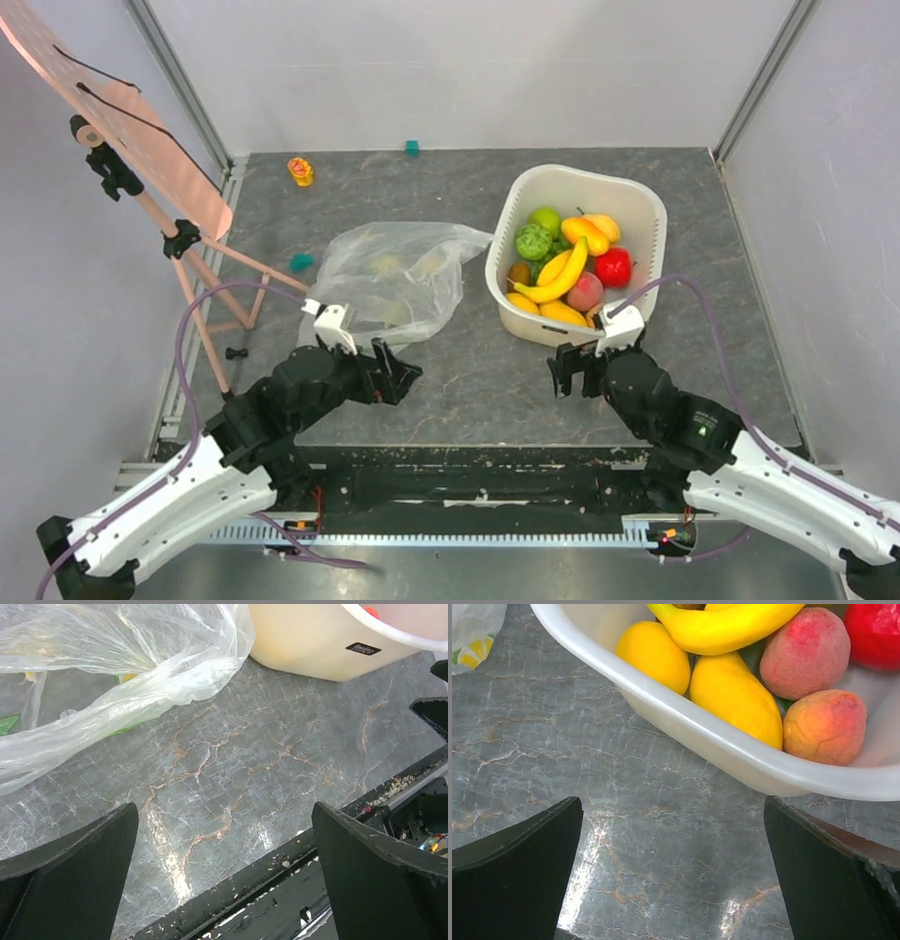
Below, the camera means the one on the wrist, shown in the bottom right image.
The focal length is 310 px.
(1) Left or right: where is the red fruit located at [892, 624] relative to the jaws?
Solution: right
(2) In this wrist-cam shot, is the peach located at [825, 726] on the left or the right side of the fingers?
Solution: right
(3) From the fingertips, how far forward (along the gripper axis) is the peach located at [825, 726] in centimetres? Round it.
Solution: 8
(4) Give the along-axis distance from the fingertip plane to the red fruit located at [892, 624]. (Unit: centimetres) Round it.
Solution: 15
